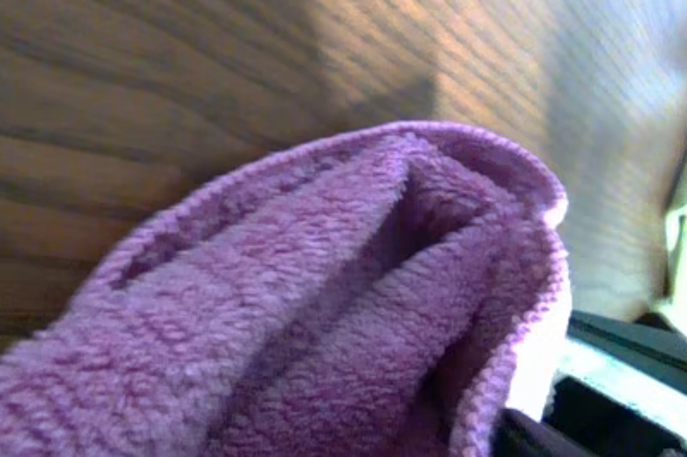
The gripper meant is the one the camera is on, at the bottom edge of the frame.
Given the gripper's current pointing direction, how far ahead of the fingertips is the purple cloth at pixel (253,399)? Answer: 0.8 cm
